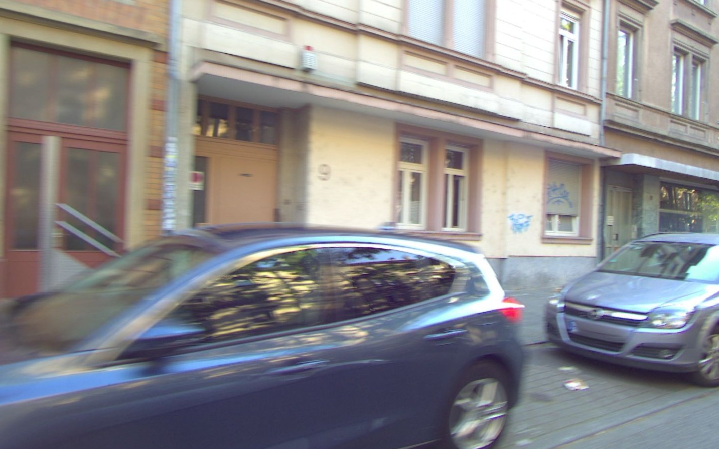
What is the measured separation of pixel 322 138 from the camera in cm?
871

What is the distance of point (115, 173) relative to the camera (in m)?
6.92

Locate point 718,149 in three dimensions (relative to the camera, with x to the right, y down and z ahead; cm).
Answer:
(1215, -245, 1708)

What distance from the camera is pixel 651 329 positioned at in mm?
4864

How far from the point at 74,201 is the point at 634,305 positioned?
22.8 feet

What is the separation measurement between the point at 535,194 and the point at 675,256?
4.66 m

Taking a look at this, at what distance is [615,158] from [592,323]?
9.06 m

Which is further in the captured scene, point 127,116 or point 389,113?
point 389,113

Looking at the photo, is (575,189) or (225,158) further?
(575,189)

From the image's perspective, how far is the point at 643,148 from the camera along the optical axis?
48.1 feet

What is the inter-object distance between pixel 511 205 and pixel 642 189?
5.81 m

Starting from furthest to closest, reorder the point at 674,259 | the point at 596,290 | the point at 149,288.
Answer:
the point at 674,259, the point at 596,290, the point at 149,288

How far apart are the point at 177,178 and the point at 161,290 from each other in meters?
4.06

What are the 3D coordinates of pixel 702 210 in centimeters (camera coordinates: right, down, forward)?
(1219, -49, 1794)

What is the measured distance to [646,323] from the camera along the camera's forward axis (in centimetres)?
491

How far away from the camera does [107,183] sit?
689 centimetres

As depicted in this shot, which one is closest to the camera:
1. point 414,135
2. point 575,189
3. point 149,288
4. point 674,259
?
point 149,288

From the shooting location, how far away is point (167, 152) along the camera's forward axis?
696 centimetres

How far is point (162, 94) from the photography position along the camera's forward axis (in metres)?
7.11

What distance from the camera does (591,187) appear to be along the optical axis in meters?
13.2

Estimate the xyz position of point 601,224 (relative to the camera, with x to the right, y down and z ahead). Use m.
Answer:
(6.75, 0.00, 13.97)

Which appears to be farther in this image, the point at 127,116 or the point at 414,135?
the point at 414,135

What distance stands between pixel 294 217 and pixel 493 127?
451cm
